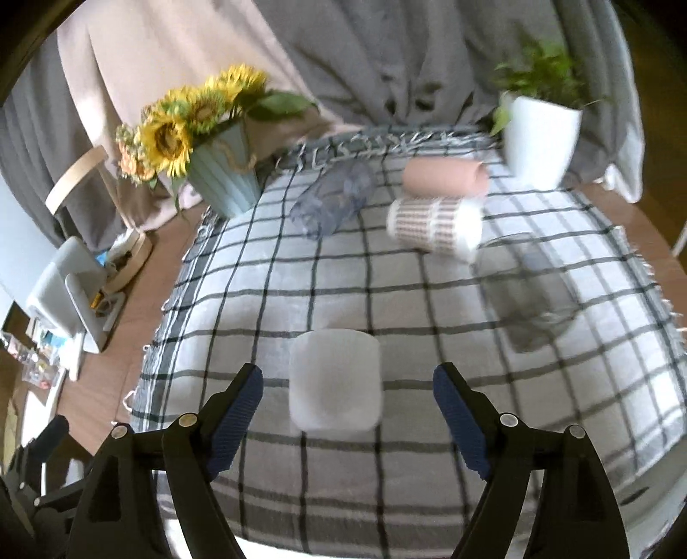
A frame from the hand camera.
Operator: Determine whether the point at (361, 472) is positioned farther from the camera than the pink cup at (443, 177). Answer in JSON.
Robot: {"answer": false}
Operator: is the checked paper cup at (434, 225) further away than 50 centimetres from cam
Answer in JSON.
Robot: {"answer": false}
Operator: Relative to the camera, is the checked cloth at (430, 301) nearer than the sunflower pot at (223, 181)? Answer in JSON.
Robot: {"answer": true}
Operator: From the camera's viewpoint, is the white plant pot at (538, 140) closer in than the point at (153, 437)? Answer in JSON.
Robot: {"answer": false}
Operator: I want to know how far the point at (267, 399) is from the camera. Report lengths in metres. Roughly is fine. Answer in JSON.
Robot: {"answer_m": 0.22}
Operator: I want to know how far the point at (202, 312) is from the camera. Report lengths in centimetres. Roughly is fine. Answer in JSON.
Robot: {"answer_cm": 30}
